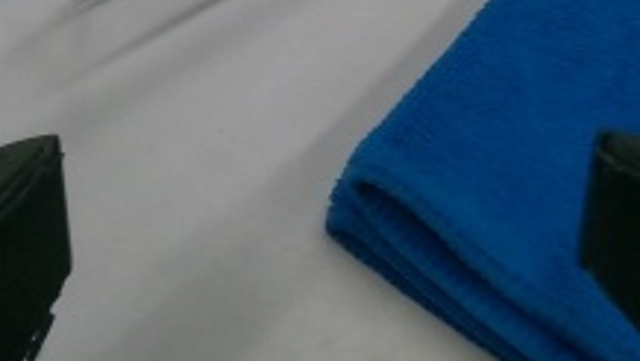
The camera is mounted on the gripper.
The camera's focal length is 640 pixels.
Can you tell me whether the point at 80,171 or the point at 620,168 is closer to the camera? Answer in a sentence.
=> Between the point at 620,168 and the point at 80,171, the nearer to the camera turns out to be the point at 620,168.
Quick one: depth of the point at 124,30? Report lengths in metres. A rough figure will do. Answer in a sentence.
=> The distance between the lens and the point at 124,30 is 0.19 metres.
i need the depth for the point at 488,101
Report lengths in metres. A rough figure will do. Answer in a sentence.
=> The camera sees the point at 488,101 at a depth of 0.17 metres.
What is the depth value of the point at 503,338? Report lengths in metres. A rough figure will do. Answer in a sentence.
=> The camera depth at the point at 503,338 is 0.15 metres.
Camera distance of the point at 42,341? Report lengths in metres. A rough figure will do. Answer in a sentence.
=> The point at 42,341 appears at a camera distance of 0.14 metres.
does the camera sit more than 0.1 metres from the point at 415,121
Return a boolean.
=> True
Between the point at 488,101 and the point at 42,341, how far is it? Report lengths in metres. A rough figure will do. Answer in a sentence.
=> Going straight from the point at 42,341 to the point at 488,101 covers 0.13 metres.
I'd like to know the distance between the point at 620,168 and the point at 415,121. Report lengths in metres. A rough figure will do. Answer in a sentence.
=> The Euclidean distance from the point at 620,168 to the point at 415,121 measures 0.07 metres.
